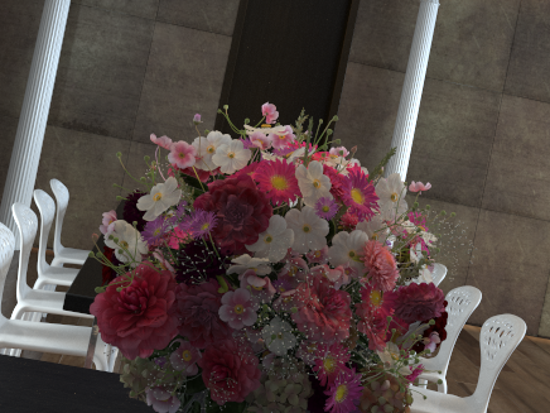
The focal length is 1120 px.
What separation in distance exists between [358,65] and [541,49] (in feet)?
5.26

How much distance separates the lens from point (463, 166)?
9514 mm

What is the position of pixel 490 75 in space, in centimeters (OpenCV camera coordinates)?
(184, -112, 945)

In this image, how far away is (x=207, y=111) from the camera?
9.29m

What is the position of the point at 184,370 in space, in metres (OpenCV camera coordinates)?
(-0.12, 0.23, 1.61)

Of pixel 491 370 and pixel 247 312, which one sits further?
pixel 491 370

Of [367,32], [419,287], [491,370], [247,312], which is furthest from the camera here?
[367,32]

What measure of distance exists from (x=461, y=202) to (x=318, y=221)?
319 inches

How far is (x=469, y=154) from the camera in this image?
31.2ft

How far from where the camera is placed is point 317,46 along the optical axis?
9542mm

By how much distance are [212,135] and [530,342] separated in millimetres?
8050

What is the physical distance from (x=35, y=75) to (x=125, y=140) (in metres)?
0.91

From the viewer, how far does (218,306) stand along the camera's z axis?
5.01 feet

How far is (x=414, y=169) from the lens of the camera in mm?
9476

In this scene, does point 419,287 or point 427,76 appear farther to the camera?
point 427,76

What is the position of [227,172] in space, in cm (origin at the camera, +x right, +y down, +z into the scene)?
(-7, -5, 160)

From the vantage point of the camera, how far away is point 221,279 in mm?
1539

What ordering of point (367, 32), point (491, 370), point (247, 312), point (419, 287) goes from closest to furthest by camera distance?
1. point (247, 312)
2. point (419, 287)
3. point (491, 370)
4. point (367, 32)

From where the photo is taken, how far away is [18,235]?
8971 millimetres

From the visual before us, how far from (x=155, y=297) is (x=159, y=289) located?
22mm

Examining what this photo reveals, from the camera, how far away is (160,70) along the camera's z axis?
30.3ft

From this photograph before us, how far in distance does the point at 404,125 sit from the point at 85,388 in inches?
288

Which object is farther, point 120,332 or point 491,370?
point 491,370
